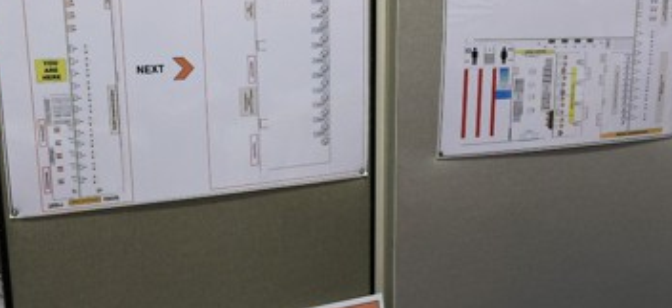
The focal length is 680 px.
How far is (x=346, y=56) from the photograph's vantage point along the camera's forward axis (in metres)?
1.64

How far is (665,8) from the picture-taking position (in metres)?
2.05

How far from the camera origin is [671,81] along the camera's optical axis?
2120 mm

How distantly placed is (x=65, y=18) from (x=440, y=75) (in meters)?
0.92

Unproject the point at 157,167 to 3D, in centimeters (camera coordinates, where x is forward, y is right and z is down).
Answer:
(147, -39, 3)

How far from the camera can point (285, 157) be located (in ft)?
5.30

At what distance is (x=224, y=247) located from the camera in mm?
1595

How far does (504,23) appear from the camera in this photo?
5.95ft

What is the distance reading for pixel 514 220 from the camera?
1.97 m

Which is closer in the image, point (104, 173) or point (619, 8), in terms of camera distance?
point (104, 173)

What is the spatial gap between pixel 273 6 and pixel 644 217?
4.66ft

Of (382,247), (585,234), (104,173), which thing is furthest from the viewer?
(585,234)

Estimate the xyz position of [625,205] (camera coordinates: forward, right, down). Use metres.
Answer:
(2.17, 0.90, 0.16)

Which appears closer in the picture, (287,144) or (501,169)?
(287,144)

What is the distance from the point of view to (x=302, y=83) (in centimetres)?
159

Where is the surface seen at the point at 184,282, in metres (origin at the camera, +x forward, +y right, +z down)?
(1.56, -0.35, 0.29)

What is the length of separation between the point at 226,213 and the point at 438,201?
0.58 m

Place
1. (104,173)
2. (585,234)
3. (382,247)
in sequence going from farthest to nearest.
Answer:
(585,234) > (382,247) > (104,173)

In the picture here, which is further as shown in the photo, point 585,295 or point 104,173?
point 585,295

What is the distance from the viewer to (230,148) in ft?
5.06

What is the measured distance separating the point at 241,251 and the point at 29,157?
0.53 m

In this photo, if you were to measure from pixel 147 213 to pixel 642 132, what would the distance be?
4.92ft

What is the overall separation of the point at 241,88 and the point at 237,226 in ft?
1.07
